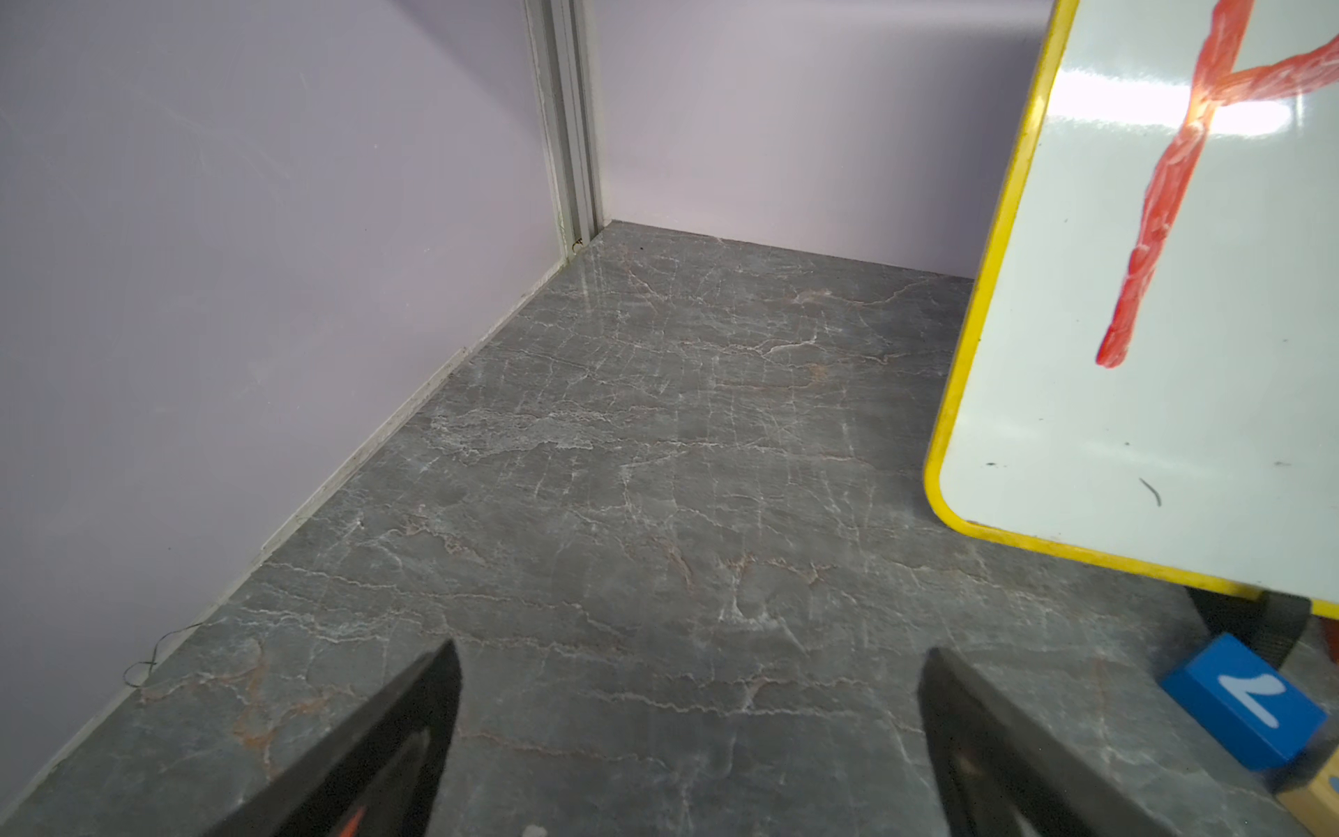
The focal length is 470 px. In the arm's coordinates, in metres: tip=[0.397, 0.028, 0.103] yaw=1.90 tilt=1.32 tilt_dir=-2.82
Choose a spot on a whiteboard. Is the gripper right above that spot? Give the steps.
Whiteboard: at (1137, 434)
Where the gripper would land: (668, 795)
Offset right in the image: about 0.176 m
Offset up in the image: about 0.089 m
Image right, in the arm's axes = (cos(yaw), sin(yaw)) = (cos(1.90), sin(1.90)) = (-0.323, 0.946)
Image up, in the arm's axes = (-sin(yaw), cos(yaw)) = (-0.946, -0.323)
Move = offset right * image right + offset up * image up = 0.176 * (-0.323, 0.946) + 0.089 * (-0.946, -0.323) = (-0.141, 0.138) m
New position = tip + move = (0.397, 0.028) + (-0.141, 0.138) = (0.256, 0.166) m
Length of the move = sqrt((-0.141)^2 + 0.138^2) = 0.197 m
Lined up (within 0.02 m)? 0.197 >= 0.02, so no
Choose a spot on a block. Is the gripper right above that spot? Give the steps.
Block: at (1224, 687)
Where the gripper would land: (668, 795)
Offset right in the image: about 0.192 m
Offset up in the image: about 0.024 m
Image right, in the arm's axes = (cos(yaw), sin(yaw)) = (cos(1.90), sin(1.90)) = (-0.323, 0.946)
Image up, in the arm's axes = (-sin(yaw), cos(yaw)) = (-0.946, -0.323)
Move = offset right * image right + offset up * image up = 0.192 * (-0.323, 0.946) + 0.024 * (-0.946, -0.323) = (-0.085, 0.174) m
New position = tip + move = (0.397, 0.028) + (-0.085, 0.174) = (0.312, 0.202) m
Length of the move = sqrt((-0.085)^2 + 0.174^2) = 0.194 m
Lined up (within 0.02 m)? 0.194 >= 0.02, so no
